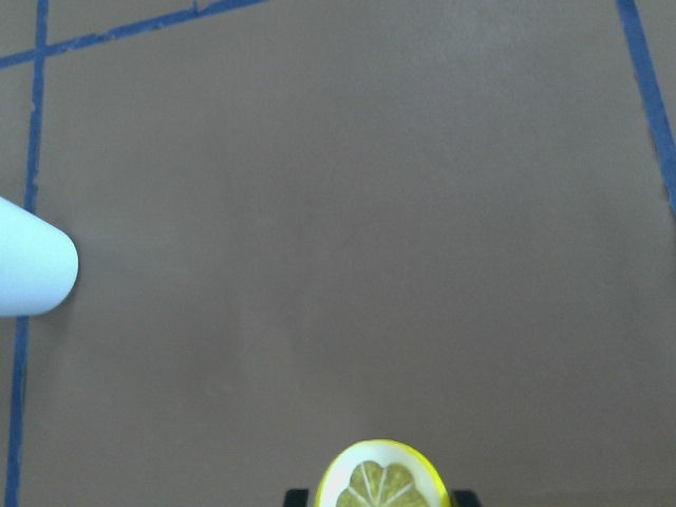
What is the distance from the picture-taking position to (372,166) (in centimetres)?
29.2

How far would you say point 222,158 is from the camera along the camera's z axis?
314mm

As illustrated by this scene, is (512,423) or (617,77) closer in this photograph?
(512,423)

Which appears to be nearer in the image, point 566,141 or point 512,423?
point 512,423

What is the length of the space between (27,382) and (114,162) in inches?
6.01

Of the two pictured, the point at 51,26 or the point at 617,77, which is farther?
the point at 51,26

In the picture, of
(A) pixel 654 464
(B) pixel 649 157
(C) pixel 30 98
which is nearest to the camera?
(A) pixel 654 464

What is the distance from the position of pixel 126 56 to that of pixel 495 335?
31.1cm

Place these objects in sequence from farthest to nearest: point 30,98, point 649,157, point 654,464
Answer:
point 30,98, point 649,157, point 654,464

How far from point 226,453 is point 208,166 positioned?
17.5 cm

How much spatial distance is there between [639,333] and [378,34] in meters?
0.228

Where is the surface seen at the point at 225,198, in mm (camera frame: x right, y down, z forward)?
(-72, -34, 308)

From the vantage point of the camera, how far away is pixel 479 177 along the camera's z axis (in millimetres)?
277

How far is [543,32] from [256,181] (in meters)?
0.193

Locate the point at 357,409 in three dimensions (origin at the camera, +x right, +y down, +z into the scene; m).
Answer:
(0.010, 0.086, 0.265)

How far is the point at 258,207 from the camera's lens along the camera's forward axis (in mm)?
302

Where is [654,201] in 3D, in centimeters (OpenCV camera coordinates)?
(16.5, -2.7, 25.5)

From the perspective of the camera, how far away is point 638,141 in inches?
10.36

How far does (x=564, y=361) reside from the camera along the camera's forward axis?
24.9 cm

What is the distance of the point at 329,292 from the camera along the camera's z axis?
28.2 centimetres

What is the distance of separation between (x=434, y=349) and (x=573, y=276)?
82 mm

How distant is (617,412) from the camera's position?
24.0 centimetres

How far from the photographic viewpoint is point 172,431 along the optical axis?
11.17 inches
